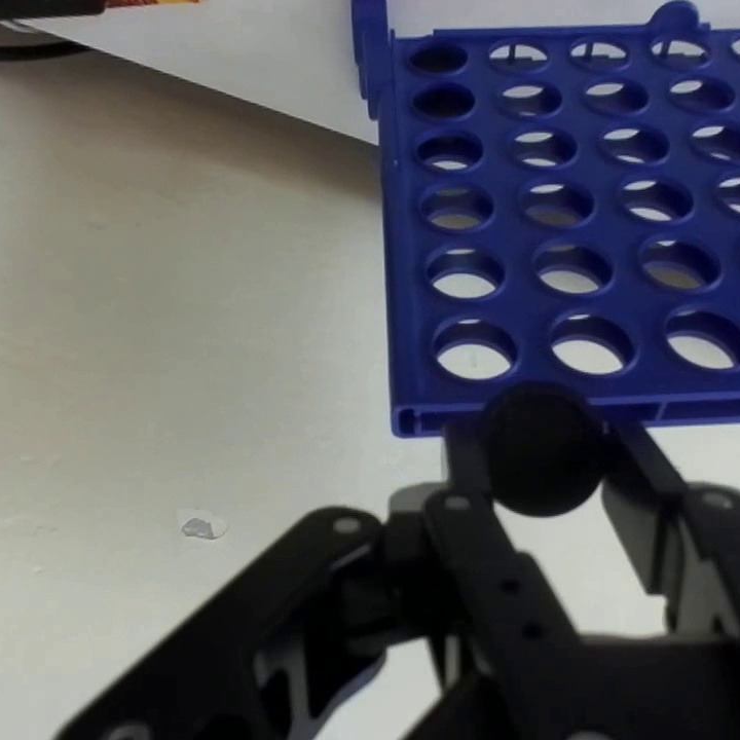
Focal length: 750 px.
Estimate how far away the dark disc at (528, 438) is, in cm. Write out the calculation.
Actual size ≈ 3.1 cm
Endpoints: (492, 399), (584, 501)
Size in pixels = √((584 - 492)² + (501 - 399)²) = 137 px
Distance = focal length · actual size / size in pixels = 750 · 3.1 / 137 = 17.0 cm
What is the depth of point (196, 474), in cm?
31.7
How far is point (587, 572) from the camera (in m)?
0.387
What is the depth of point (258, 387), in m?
0.352
